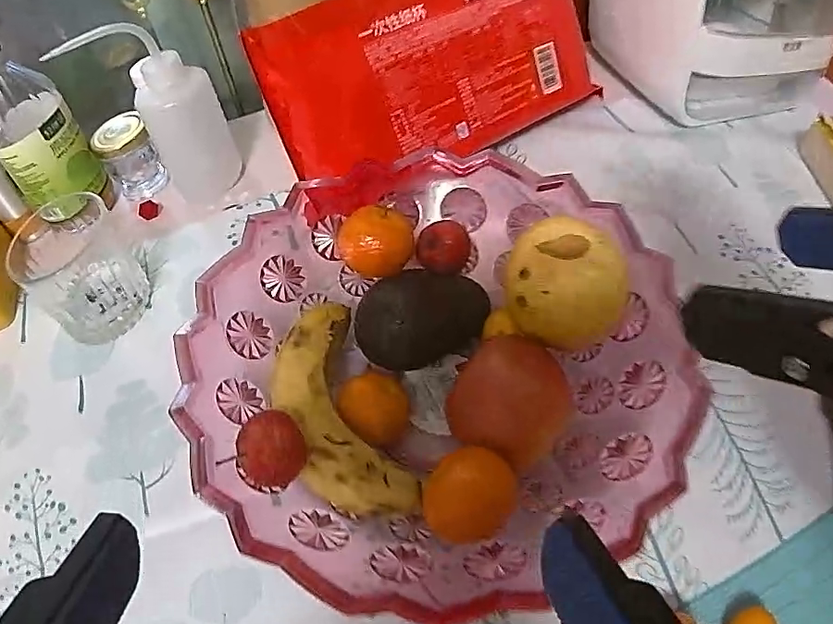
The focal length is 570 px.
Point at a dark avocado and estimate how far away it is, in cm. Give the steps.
Pixel: (416, 317)
Endpoints: (358, 344), (481, 287)
Span in pixels = √((481 − 358)² + (344 − 287)²) = 136 px
Actual span ≈ 7.9 cm
Depth = focal length × actual span / span in pixels = 570 × 7.9 / 136 = 33.1 cm
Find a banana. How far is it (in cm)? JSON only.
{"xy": [344, 471], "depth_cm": 26.7}
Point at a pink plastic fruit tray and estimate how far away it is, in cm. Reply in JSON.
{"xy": [616, 468], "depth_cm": 25.0}
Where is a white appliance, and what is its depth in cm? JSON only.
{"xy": [714, 33], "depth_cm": 30.7}
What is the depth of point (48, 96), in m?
0.378
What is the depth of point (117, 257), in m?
0.367
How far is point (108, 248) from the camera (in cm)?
35.8
